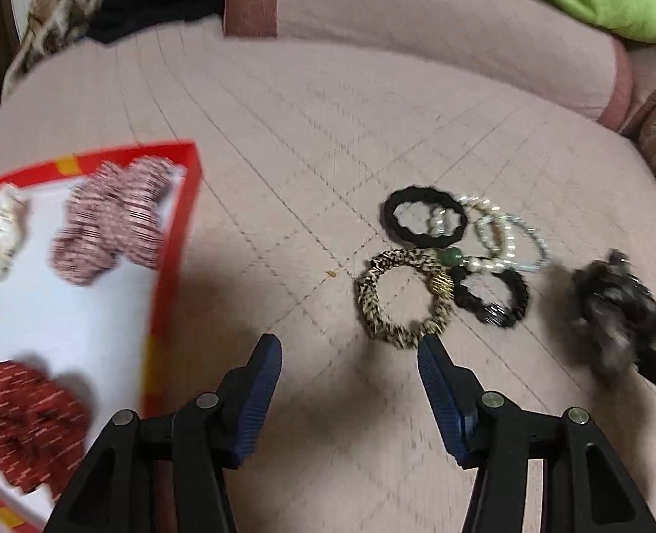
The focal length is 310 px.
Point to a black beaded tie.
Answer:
(492, 294)

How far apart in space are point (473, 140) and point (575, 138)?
226 millimetres

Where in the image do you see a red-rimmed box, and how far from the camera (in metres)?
[174, 247], 0.150 metres

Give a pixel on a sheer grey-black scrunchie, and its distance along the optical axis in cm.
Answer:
(610,317), 12.5 cm

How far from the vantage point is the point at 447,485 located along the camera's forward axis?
0.390ft

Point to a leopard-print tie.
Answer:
(402,300)

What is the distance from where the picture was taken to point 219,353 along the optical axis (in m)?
0.145

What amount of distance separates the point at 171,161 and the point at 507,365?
0.818 ft

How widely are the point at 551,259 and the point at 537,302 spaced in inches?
1.87

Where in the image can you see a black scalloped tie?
(424, 218)

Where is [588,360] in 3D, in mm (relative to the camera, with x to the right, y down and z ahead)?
(189, 71, 155)

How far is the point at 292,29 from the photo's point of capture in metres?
0.351

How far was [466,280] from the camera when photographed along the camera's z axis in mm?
180

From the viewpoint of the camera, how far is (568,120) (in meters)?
0.329

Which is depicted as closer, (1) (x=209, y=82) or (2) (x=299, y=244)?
(2) (x=299, y=244)

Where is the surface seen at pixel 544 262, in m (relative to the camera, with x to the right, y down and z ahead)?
(0.166, -0.002, 0.192)

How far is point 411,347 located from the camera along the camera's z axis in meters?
0.156

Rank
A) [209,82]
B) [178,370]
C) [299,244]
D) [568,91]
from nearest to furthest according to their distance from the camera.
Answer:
[178,370] → [299,244] → [209,82] → [568,91]

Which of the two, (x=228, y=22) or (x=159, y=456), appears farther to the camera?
(x=228, y=22)

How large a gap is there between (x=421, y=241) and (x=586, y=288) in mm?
120

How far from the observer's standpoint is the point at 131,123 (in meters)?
0.228

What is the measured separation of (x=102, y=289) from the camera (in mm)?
146
